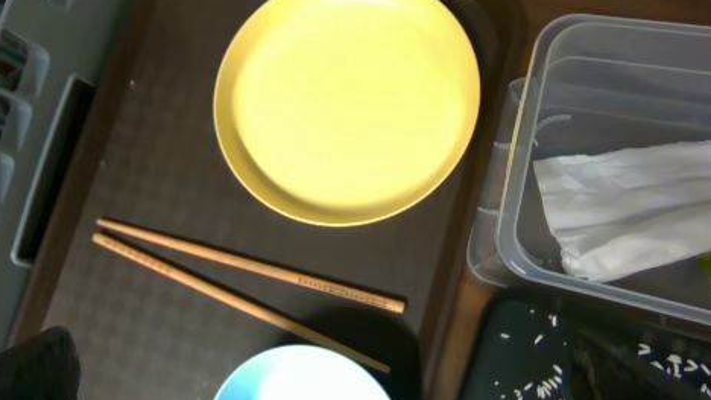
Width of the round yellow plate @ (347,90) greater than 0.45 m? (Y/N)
N
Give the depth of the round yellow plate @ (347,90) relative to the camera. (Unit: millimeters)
around 361 mm
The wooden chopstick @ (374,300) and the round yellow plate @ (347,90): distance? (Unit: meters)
around 0.151 m
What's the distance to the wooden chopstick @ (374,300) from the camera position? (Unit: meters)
around 0.332 m
